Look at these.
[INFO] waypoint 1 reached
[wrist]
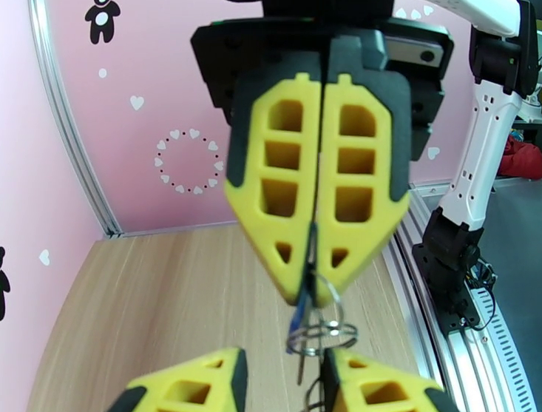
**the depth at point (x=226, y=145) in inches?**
About 26.6 in.

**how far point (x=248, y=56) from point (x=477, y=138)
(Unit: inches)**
About 13.9 in apart.

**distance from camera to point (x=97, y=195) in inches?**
The depth is 28.9 in.

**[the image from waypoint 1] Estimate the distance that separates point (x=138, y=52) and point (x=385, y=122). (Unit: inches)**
Just about 25.4 in.

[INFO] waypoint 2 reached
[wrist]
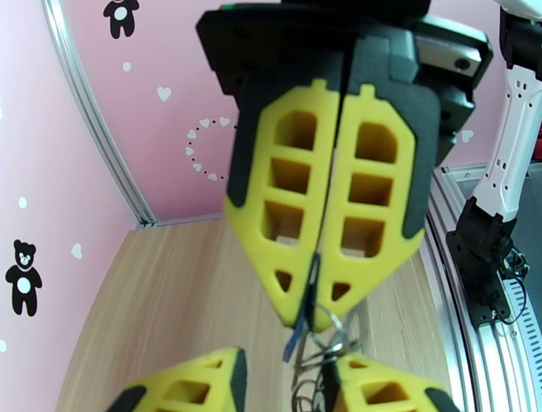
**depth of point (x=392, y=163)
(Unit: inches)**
Roughly 2.9 in from the viewpoint.

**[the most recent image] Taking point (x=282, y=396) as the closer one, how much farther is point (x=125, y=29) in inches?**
Around 6.7 in, I think.

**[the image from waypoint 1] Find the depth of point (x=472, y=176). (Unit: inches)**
The depth is 13.3 in.

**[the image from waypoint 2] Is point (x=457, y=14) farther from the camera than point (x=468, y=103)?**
yes

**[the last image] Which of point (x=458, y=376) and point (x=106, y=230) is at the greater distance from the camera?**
It's point (x=106, y=230).

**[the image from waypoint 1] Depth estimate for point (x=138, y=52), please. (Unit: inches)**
Close to 21.8 in.

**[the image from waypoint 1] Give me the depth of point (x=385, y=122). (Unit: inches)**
3.2 in.

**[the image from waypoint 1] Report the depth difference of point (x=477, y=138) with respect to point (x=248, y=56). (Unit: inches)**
Looks like 8.7 in.

